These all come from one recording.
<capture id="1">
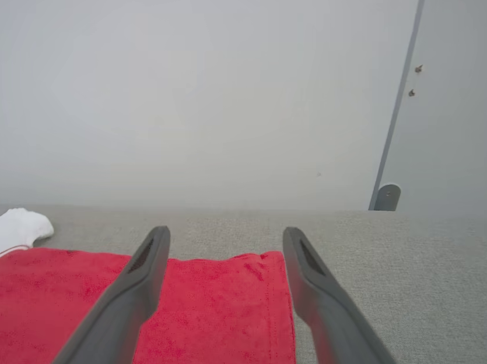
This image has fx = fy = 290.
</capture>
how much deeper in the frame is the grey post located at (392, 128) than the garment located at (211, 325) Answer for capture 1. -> 0.277 m.
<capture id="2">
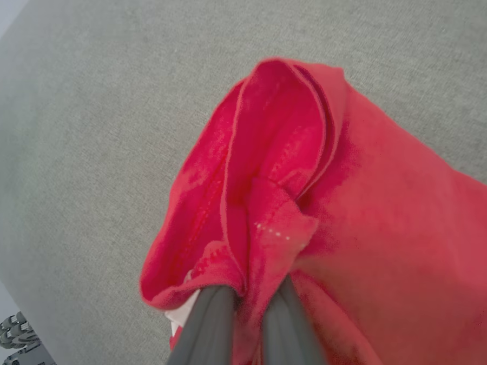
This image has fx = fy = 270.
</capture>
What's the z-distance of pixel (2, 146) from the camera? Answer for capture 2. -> 0.323 m.
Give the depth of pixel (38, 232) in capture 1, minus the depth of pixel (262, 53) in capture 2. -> 0.108 m.
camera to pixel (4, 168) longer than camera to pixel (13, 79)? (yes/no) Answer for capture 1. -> Yes.
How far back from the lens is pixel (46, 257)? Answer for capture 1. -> 0.275 m.
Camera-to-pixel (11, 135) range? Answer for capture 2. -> 0.323 m.
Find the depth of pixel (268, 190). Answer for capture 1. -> 0.557 m.
